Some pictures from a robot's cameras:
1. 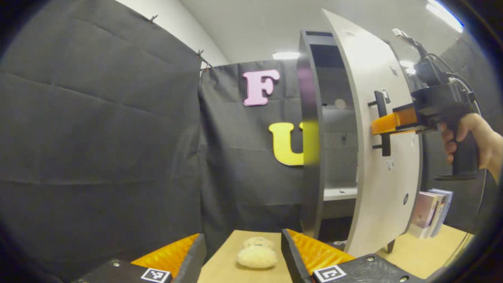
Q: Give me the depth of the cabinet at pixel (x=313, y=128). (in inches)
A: About 22.6 in.
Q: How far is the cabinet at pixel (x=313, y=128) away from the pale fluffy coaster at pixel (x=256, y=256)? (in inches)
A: That's roughly 21.4 in.
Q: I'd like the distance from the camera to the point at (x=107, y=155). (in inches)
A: Roughly 22.1 in from the viewpoint.
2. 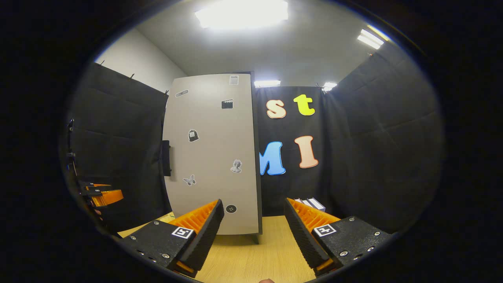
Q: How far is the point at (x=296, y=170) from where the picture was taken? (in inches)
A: Around 36.5 in.
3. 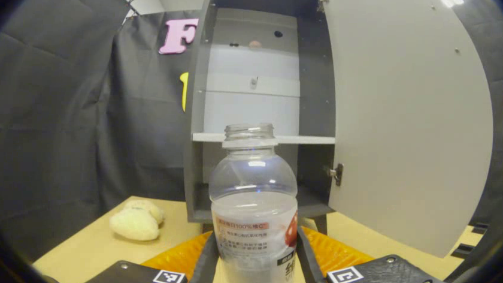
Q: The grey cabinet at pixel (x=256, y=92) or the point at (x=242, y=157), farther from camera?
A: The grey cabinet at pixel (x=256, y=92), by depth.
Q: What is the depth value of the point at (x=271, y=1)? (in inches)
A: Close to 22.5 in.
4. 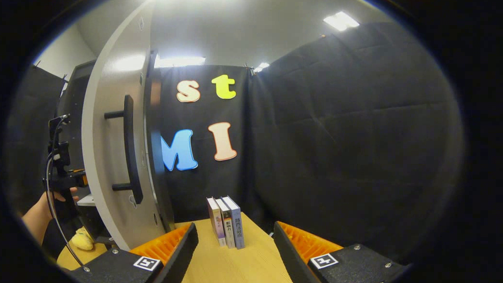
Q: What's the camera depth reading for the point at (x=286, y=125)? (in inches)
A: I'd estimate 36.5 in.
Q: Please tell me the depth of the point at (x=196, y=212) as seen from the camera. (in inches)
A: Close to 34.9 in.
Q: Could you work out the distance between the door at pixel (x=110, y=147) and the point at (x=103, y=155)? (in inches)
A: Just about 1.2 in.
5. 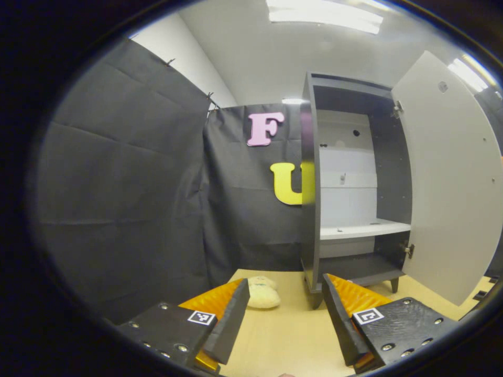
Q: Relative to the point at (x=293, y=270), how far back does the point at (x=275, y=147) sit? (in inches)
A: It's 9.7 in deeper.
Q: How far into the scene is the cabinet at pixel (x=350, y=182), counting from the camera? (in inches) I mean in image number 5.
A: Around 27.1 in.
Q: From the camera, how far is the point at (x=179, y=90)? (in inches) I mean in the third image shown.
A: It's roughly 40.0 in from the lens.
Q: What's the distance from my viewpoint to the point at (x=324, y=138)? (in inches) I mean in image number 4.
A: It's about 28.2 in away.
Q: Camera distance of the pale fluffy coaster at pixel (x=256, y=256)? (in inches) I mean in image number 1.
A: About 19.5 in from the camera.
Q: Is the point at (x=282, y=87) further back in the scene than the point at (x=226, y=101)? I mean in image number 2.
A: yes
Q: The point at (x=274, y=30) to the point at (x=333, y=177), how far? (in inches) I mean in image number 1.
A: ~110.4 in
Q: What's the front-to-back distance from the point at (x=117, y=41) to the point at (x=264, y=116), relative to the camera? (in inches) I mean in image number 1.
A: The point at (x=264, y=116) is 26.9 in farther back.
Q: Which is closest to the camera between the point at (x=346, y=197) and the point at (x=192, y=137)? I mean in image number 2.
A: Going with the point at (x=192, y=137).
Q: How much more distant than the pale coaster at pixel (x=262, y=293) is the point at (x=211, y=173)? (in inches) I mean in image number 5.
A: It's 27.3 in deeper.
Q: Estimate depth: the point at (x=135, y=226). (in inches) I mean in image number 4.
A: It's roughly 5.6 in from the lens.
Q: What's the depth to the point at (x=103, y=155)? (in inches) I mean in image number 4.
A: I'd estimate 4.1 in.
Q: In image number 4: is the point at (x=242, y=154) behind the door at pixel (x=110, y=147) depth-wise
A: yes
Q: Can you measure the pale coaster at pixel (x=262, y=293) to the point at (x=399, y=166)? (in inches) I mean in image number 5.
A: About 30.3 in apart.
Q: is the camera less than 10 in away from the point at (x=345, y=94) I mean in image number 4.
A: no
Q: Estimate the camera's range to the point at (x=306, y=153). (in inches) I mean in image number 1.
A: The depth is 28.6 in.
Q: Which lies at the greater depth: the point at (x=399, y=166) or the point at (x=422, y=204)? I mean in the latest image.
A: That's the point at (x=399, y=166).
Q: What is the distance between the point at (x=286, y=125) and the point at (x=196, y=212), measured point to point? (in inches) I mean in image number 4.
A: Looks like 34.6 in.
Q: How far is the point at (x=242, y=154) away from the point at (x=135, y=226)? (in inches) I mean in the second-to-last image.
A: The distance is about 36.8 in.
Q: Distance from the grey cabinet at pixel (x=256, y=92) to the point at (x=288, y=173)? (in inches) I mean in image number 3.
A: It comes to 24.8 in.
